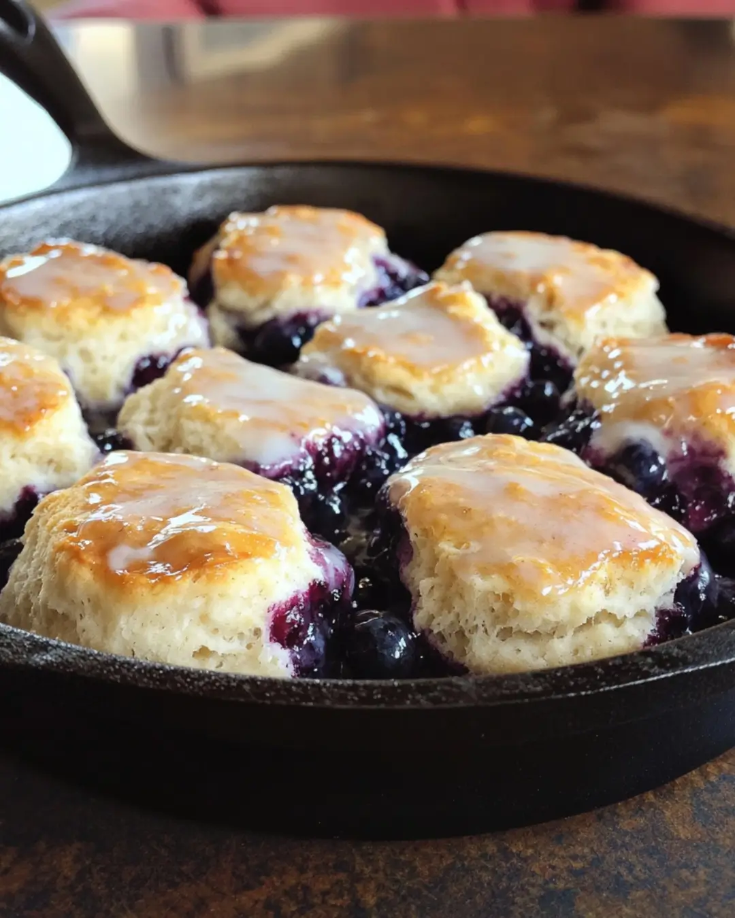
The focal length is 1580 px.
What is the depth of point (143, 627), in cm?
30.1
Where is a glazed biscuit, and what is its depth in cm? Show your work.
Pixel: (533, 556)
Opposite edges: (390, 504), (674, 595)
Span in the image = sqrt((674 - 390)**2 + (595 - 504)**2) = 298 px
Physical span ~ 6.0 cm
Depth = focal length * physical span / span in the image = 1580 * 6.0 / 298 = 31.8 cm
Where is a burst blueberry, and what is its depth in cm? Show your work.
Pixel: (380, 647)
Opposite edges: (347, 626), (414, 668)
Span in the image = sqrt((414 - 347)**2 + (668 - 626)**2) = 79 px
Physical span ~ 1.6 cm
Depth = focal length * physical span / span in the image = 1580 * 1.6 / 79 = 32.0 cm
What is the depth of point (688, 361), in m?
0.39
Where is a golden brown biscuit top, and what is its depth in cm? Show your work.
Pixel: (530, 514)
Opposite edges: (390, 484), (695, 553)
Span in the image = sqrt((695 - 390)**2 + (553 - 484)**2) = 313 px
Physical span ~ 6.5 cm
Depth = focal length * physical span / span in the image = 1580 * 6.5 / 313 = 32.8 cm
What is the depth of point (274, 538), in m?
0.32
